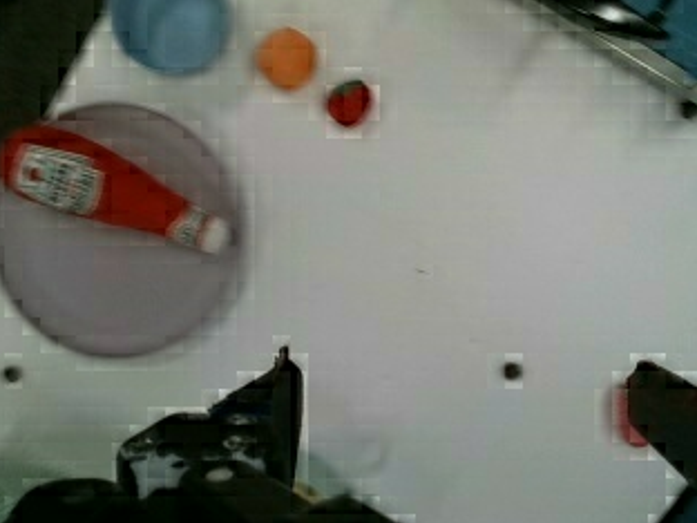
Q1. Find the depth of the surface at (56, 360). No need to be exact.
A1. 63 centimetres.

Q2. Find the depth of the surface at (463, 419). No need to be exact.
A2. 67 centimetres.

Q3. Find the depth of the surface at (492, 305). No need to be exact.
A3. 68 centimetres.

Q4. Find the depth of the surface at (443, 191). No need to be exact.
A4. 68 centimetres.

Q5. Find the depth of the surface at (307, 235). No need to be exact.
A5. 66 centimetres.

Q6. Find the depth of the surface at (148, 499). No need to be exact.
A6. 10 centimetres.

